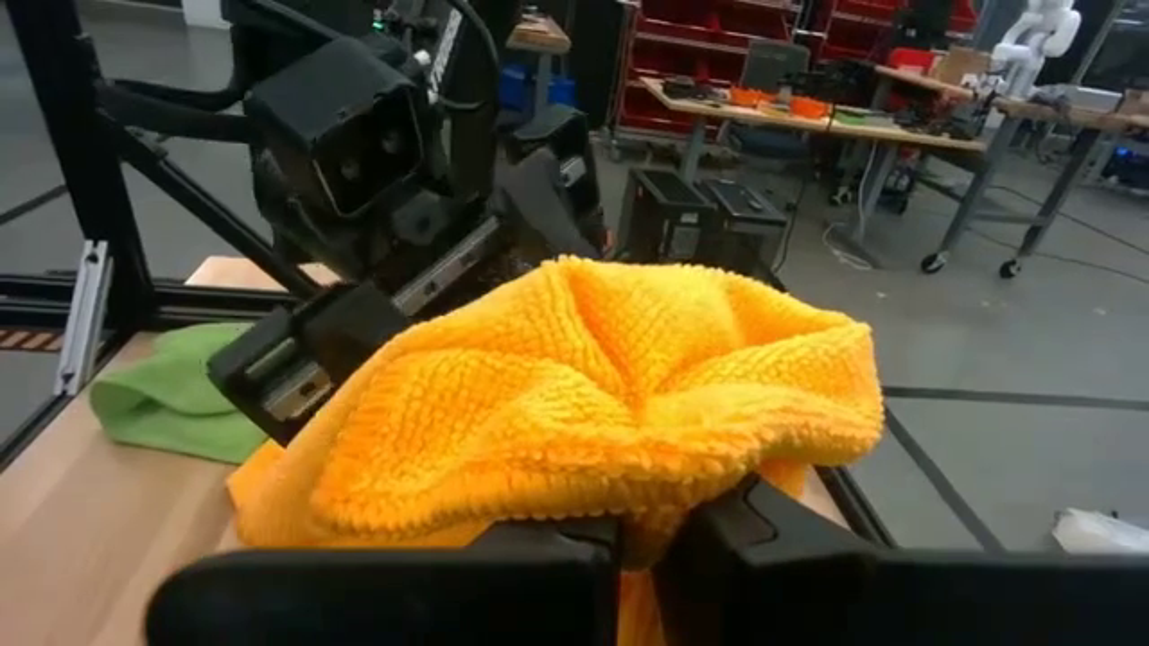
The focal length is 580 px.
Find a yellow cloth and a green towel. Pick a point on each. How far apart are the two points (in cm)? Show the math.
Yellow cloth: pixel (620, 384), depth ≈ 8.9 cm
Green towel: pixel (162, 410), depth ≈ 51.1 cm
Difference across the image ≈ 38.1 cm
Depth difference = 51.1 - 8.9 = 42.2 cm
Total distance = √(difference across the image² + depth difference²) = √(38.1² + 42.2²) = 56.9 cm
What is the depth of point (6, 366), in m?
0.556
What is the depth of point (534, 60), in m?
2.887
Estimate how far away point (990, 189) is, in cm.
342.9
